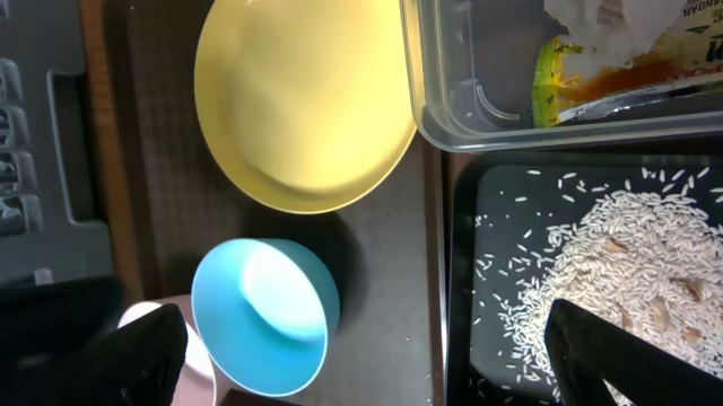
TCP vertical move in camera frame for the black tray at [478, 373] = down
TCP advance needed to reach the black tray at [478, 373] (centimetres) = 11.1
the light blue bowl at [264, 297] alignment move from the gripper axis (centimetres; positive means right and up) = [-8.2, -13.5]
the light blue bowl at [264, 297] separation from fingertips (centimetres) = 24.0
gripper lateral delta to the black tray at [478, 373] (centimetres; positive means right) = 8.4
